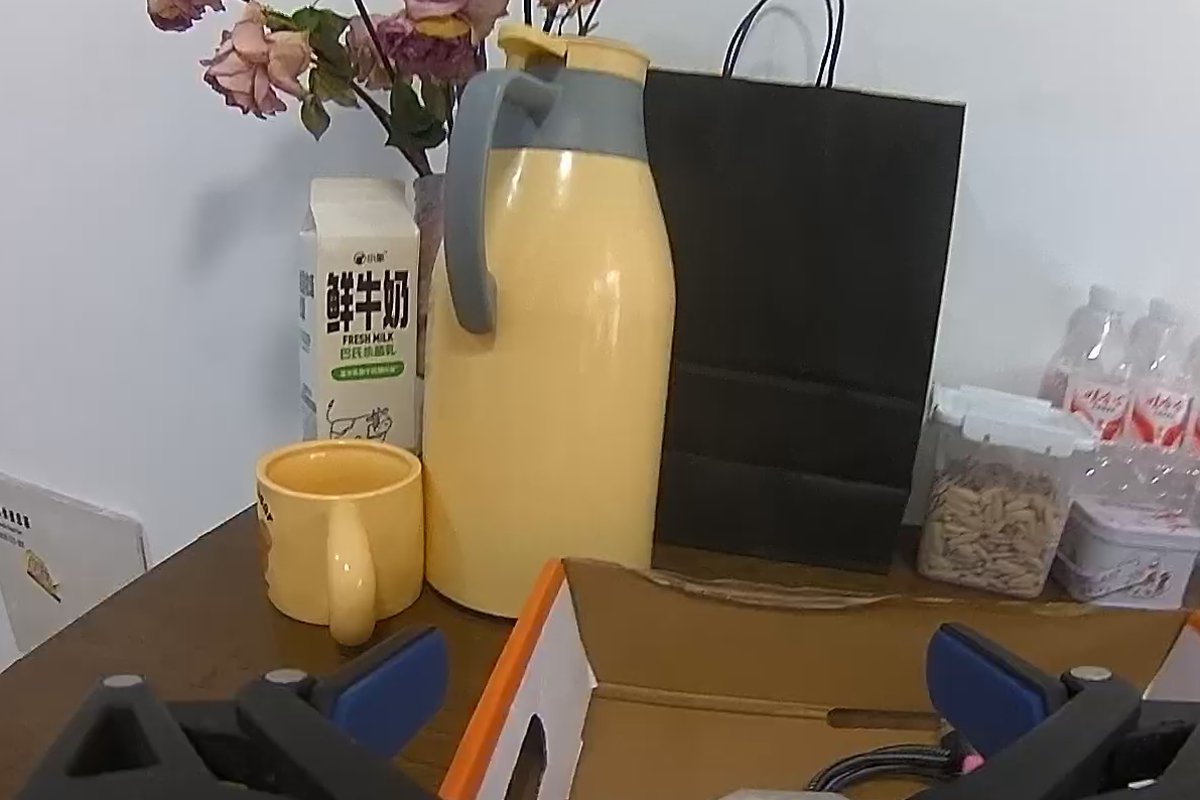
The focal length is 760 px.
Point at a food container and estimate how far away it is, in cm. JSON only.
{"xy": [1010, 455], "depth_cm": 47.5}
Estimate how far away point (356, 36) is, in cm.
45.9
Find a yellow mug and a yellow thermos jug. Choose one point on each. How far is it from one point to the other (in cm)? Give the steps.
Yellow mug: pixel (339, 505), depth ≈ 33.9 cm
Yellow thermos jug: pixel (551, 282), depth ≈ 35.7 cm
Difference in the image plane ≈ 15.0 cm
Depth difference = 35.7 - 33.9 = 1.8 cm
Total distance = sqrt(difference in the image plane^2 + depth difference^2) = sqrt(15.0^2 + 1.8^2) = 15.1 cm
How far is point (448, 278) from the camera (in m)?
0.334
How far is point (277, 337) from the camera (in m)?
0.654
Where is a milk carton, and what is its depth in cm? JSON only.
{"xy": [361, 237], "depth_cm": 44.3}
